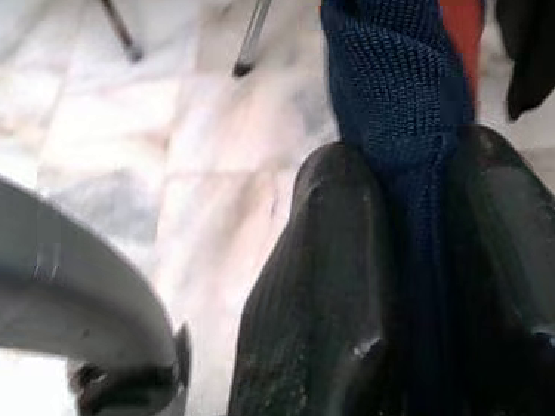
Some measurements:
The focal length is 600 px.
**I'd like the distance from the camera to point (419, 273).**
7.2 cm

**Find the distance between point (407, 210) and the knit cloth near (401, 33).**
2.8 cm

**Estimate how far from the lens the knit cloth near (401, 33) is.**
8.5 cm

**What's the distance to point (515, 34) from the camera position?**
73.9 cm

